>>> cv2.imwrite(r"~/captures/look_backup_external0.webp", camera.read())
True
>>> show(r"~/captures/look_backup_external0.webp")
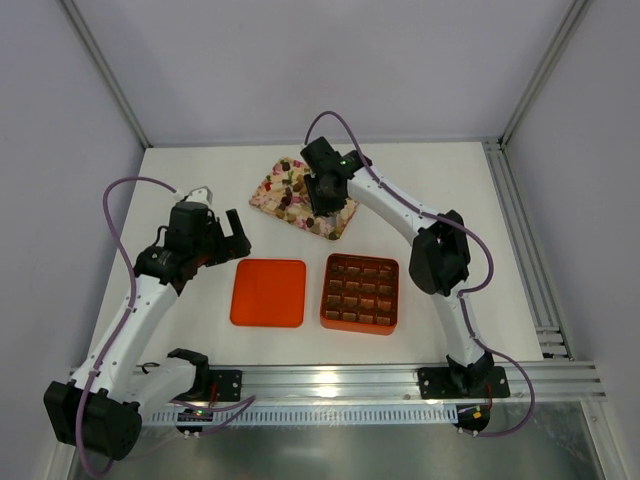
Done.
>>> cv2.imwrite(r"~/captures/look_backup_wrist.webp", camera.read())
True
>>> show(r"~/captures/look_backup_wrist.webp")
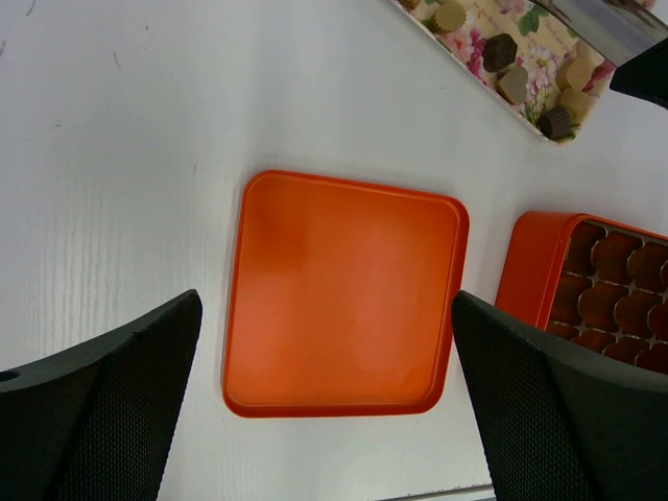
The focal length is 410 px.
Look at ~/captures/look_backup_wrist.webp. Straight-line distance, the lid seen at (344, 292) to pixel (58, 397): 25.9 centimeters.
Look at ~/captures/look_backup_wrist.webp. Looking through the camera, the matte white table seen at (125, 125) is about 26.5 centimeters away.
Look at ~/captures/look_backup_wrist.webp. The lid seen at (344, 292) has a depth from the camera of 32.5 centimeters.
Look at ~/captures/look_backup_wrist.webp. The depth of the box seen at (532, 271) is 33.3 centimeters.
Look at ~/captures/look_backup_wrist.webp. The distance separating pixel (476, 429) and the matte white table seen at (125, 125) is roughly 38.4 centimeters.
